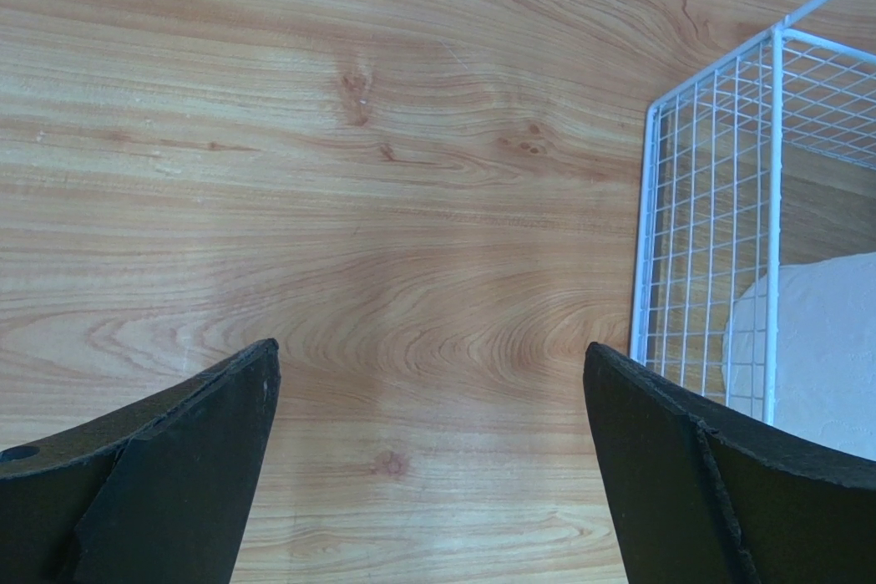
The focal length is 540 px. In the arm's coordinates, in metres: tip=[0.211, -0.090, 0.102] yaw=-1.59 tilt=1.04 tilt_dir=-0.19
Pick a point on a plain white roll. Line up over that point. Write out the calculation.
Plain white roll: at (869, 305)
Spot straight below the gripper: (373, 360)
Gap right in the picture ≈ 0.186 m
Gap up in the picture ≈ 0.023 m
Picture right, in the arm's axes = (cos(yaw), sin(yaw)) = (cos(-1.59), sin(-1.59)) = (-0.019, -1.000)
Picture up, in the arm's axes = (-sin(yaw), cos(yaw)) = (1.000, -0.019)
Move = gap right × picture right + gap up × picture up = 0.186 × (-0.019, -1.000) + 0.023 × (1.000, -0.019) = (0.019, -0.186) m
Goal = tip + move = (0.211, -0.090) + (0.019, -0.186) = (0.230, -0.276) m
Distance to move = √(0.019² + (-0.186)²) = 0.187 m
Lined up before the move (within 0.02 m)? 0.187 ≥ 0.02, so no
